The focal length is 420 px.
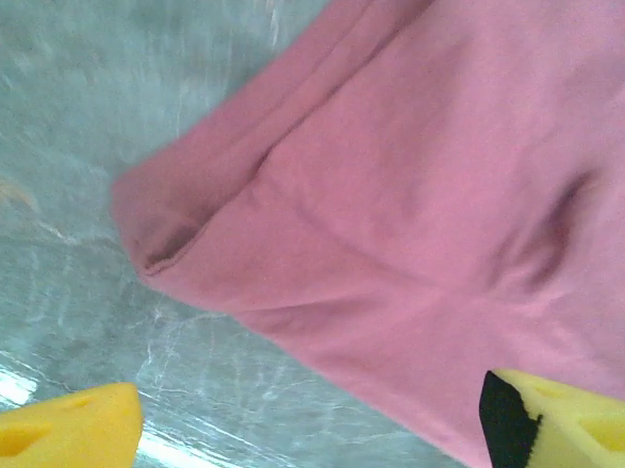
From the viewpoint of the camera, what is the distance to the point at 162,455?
0.199 m

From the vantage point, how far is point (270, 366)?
21.0 centimetres

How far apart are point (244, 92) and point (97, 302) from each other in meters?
0.117

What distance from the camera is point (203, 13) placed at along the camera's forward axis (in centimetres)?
18.5

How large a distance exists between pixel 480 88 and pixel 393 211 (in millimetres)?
83

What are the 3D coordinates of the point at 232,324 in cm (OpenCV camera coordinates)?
(-3.9, 4.4, 20.3)

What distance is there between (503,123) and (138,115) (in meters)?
0.190

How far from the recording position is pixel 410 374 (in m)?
0.234

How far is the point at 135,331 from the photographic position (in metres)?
0.190

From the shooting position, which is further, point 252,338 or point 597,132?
point 597,132

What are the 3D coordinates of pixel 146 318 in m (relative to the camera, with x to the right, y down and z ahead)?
(-0.077, 0.039, 0.191)

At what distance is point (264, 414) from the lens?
212 millimetres

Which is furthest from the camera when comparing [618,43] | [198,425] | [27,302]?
[618,43]

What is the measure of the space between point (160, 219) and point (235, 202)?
0.035 meters

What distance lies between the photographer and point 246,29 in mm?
191

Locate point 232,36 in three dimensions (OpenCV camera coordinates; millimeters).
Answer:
(-36, -90, 189)

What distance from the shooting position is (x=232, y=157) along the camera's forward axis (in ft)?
0.639

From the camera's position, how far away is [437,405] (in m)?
0.240

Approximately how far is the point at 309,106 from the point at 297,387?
0.466 ft

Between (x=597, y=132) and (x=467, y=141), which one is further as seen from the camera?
(x=597, y=132)

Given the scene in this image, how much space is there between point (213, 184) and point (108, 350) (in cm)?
9.0

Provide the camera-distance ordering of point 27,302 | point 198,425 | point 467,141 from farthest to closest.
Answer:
point 467,141
point 198,425
point 27,302

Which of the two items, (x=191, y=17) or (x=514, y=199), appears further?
(x=514, y=199)
